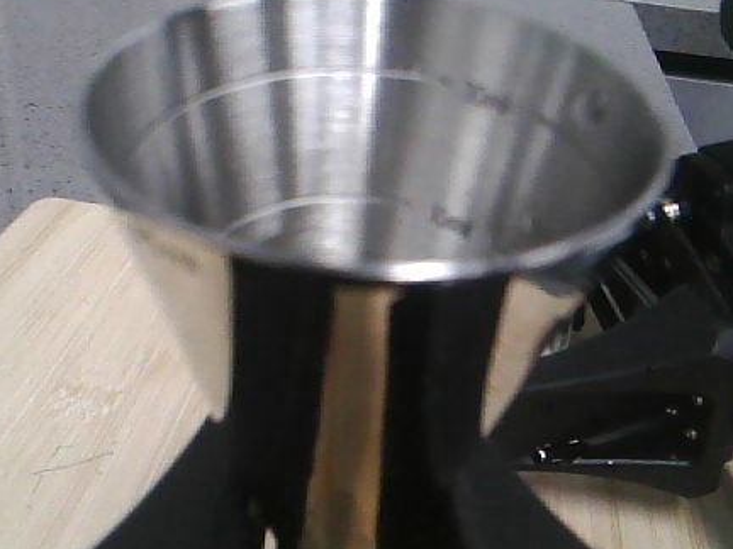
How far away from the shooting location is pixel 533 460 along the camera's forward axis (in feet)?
0.74

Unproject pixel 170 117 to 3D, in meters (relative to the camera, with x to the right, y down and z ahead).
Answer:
(-0.024, -0.019, 0.100)

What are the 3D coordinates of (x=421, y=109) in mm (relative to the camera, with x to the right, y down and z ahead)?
(8, -23, 114)

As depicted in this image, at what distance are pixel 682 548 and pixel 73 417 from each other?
0.549 feet

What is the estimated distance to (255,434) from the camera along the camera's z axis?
0.08 m

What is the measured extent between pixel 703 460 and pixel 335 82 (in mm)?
158

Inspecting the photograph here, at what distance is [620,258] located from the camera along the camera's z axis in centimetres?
25.9

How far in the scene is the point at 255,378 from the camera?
7.0 centimetres

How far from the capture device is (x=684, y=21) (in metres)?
0.71

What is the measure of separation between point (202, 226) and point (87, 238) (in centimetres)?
22.0

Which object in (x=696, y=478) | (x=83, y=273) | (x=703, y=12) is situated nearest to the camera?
(x=696, y=478)

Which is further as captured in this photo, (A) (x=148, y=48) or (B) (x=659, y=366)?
(B) (x=659, y=366)

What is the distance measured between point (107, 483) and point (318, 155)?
14.3 centimetres

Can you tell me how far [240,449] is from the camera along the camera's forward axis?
3.12 inches

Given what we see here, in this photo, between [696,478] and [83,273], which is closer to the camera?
[696,478]

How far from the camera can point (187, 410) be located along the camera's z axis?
248 millimetres

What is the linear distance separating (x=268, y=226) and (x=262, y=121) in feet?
0.05

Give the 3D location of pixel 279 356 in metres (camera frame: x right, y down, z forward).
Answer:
(-0.007, 0.006, 0.066)

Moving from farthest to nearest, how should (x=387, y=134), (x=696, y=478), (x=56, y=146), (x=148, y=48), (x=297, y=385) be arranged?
(x=56, y=146) > (x=696, y=478) > (x=387, y=134) > (x=148, y=48) > (x=297, y=385)

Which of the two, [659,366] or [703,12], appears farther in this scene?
[703,12]

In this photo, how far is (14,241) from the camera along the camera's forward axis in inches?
12.06

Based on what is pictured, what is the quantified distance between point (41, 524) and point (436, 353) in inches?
7.07

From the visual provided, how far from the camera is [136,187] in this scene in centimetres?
9.3
